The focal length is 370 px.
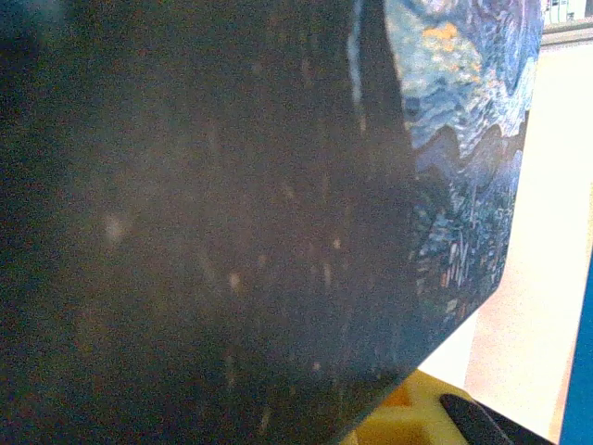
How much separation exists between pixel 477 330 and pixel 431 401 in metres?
0.61

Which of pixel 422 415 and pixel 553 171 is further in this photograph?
pixel 553 171

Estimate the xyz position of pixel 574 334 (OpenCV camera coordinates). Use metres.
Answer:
(0.405, 0.164, 0.526)

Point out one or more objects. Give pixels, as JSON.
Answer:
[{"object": "tin", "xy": [463, 139]}]

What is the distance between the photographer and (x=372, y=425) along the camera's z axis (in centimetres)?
5.8

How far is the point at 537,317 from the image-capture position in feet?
1.81

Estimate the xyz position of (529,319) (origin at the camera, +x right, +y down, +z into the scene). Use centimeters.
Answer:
(35.9, 15.1, 55.8)

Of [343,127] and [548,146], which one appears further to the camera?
[548,146]

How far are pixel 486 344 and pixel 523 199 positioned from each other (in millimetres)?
243

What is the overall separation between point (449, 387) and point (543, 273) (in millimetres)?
609

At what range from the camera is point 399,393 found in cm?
6.3

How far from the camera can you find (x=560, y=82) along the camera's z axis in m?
0.59

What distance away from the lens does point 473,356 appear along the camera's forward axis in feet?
1.93

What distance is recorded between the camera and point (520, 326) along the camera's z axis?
56.2cm

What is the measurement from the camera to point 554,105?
1.944ft

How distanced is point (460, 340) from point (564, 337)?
18.5 cm

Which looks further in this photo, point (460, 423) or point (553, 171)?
point (553, 171)

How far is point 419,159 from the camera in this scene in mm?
64
